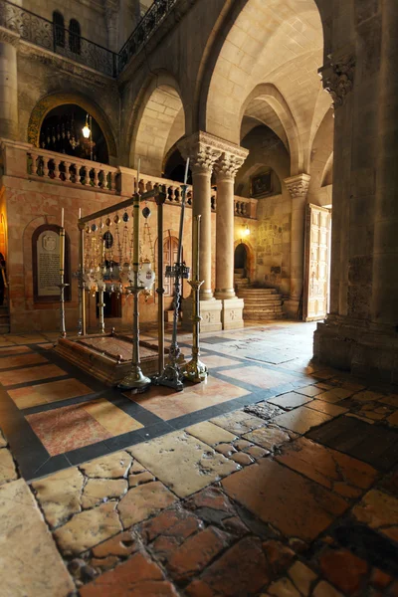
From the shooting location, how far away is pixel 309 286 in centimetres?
1145

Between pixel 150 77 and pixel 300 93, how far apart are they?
4.91 metres

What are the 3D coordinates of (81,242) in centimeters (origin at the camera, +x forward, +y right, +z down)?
(596, -218, -104)

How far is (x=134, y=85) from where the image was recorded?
1087cm

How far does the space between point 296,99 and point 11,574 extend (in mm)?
13013

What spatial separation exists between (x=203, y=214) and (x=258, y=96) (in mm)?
4815

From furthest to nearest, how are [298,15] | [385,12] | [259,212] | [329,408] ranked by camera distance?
[259,212], [298,15], [385,12], [329,408]

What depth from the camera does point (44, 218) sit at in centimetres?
866

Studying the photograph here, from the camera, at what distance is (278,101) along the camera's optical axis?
10898mm

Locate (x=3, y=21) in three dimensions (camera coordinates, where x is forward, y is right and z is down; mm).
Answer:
(9000, -5468, -7750)

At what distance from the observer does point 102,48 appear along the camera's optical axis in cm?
1177

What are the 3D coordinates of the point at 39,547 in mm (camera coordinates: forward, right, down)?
(1546, -767, 1197)

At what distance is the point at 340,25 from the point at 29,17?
11.1m

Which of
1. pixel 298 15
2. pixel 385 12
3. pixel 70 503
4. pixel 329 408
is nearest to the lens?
pixel 70 503

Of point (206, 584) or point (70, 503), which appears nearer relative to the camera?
point (206, 584)

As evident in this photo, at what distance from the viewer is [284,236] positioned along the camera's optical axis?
42.2ft

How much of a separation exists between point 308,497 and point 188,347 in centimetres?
466

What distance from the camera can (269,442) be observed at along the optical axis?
2615 mm

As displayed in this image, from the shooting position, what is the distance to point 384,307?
14.0 feet

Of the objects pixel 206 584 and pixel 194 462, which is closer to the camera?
pixel 206 584

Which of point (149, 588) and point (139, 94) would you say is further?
point (139, 94)

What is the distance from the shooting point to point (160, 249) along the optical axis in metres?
3.77

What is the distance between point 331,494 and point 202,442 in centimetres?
101
